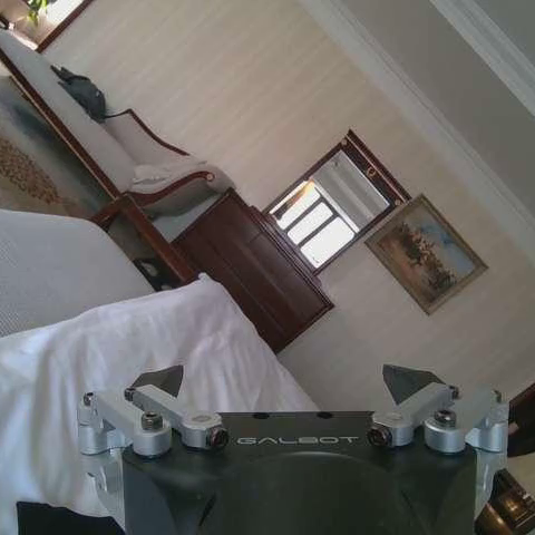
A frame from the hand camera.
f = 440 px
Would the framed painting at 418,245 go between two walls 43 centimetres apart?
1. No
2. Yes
1.
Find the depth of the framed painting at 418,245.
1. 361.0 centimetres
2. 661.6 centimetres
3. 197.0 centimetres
1.
